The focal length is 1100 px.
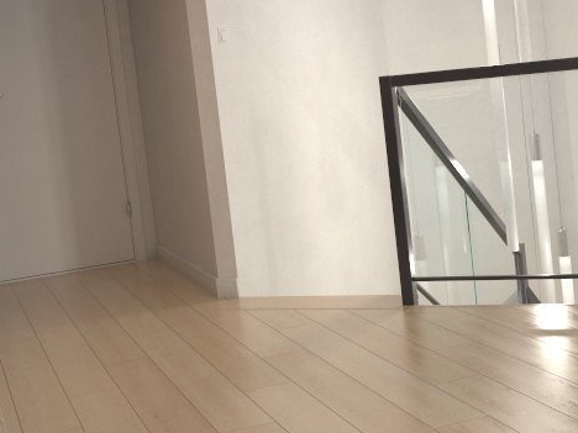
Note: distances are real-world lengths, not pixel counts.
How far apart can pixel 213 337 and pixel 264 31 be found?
1835 millimetres

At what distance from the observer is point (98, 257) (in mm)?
6753

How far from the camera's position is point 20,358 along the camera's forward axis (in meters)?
4.68

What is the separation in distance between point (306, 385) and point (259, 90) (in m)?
2.23

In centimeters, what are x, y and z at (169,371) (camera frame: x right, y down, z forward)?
(-44, 58, 418)

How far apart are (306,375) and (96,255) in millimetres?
3119

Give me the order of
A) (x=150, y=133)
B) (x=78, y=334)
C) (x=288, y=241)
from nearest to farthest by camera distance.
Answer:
(x=78, y=334)
(x=288, y=241)
(x=150, y=133)

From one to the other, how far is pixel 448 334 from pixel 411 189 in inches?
29.9

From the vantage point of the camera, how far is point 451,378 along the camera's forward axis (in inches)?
144

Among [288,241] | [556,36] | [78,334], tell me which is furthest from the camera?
[556,36]

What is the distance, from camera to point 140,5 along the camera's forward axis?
630 cm

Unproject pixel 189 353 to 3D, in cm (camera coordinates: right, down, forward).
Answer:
(-39, 54, 442)

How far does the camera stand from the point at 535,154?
4.43 m

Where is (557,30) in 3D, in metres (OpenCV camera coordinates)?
(1.85, -1.29, 7.41)

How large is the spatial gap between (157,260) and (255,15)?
6.04 feet

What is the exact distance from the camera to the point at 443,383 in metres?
3.61

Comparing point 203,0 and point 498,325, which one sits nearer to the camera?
point 498,325

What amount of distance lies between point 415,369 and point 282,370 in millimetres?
500

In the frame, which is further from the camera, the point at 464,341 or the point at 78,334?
the point at 78,334

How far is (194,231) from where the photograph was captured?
228 inches

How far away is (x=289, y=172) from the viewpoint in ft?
19.3

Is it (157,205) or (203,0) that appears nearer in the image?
(203,0)

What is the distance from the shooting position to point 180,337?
4705 mm
